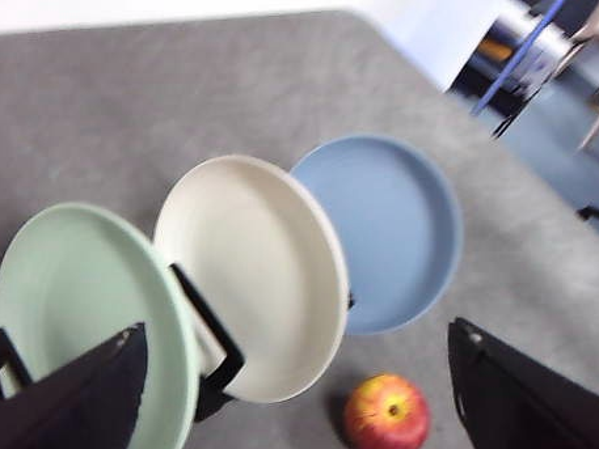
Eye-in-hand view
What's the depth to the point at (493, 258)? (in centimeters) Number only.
79.3
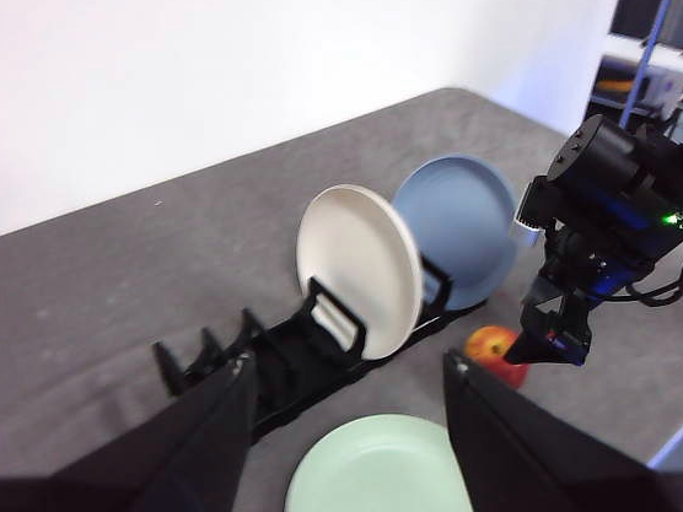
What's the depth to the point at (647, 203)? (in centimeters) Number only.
43.0
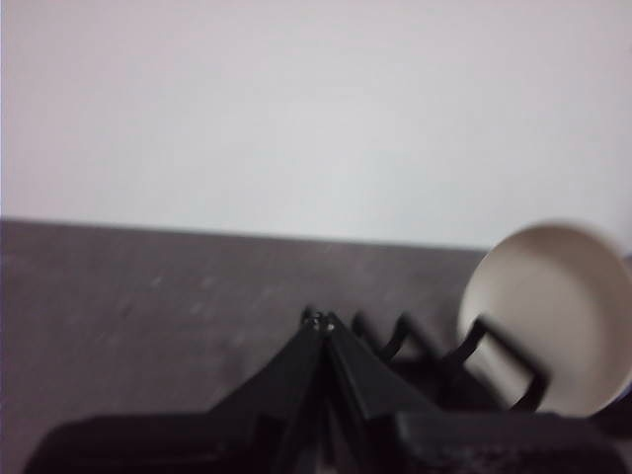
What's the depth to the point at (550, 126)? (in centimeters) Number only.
88.9
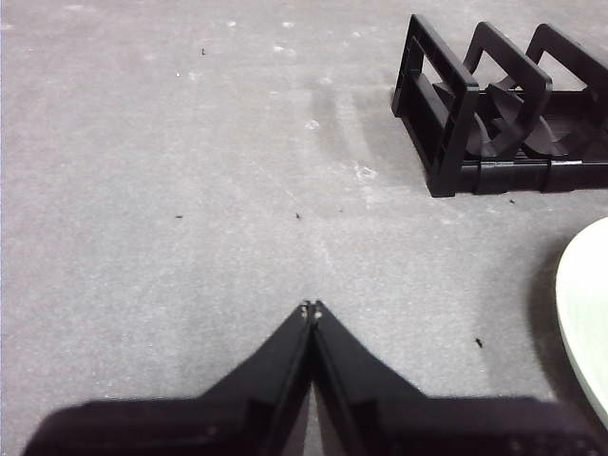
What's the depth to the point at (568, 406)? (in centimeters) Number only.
19.2
